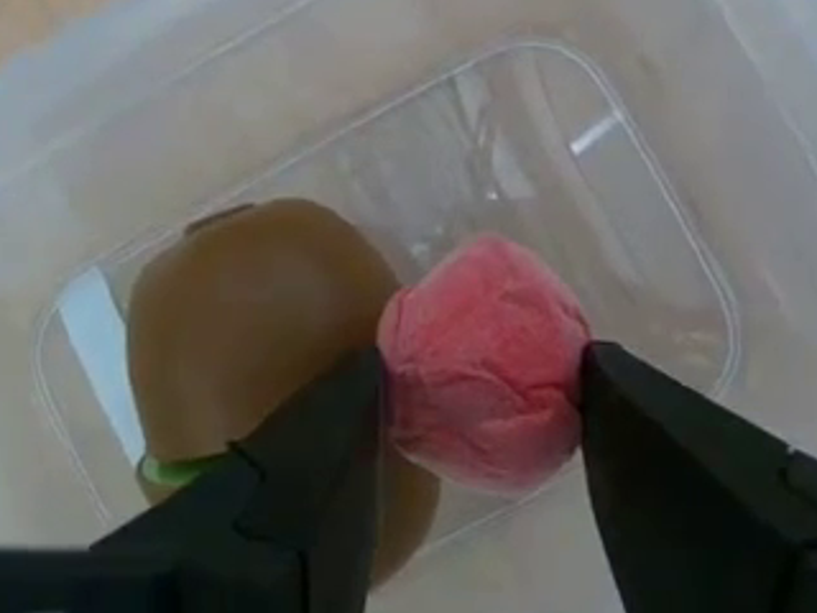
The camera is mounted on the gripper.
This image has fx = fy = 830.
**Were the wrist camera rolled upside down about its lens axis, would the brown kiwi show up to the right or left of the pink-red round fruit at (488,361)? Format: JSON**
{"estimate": "right"}

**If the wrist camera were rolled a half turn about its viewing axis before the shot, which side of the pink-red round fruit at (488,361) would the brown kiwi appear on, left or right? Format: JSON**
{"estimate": "right"}

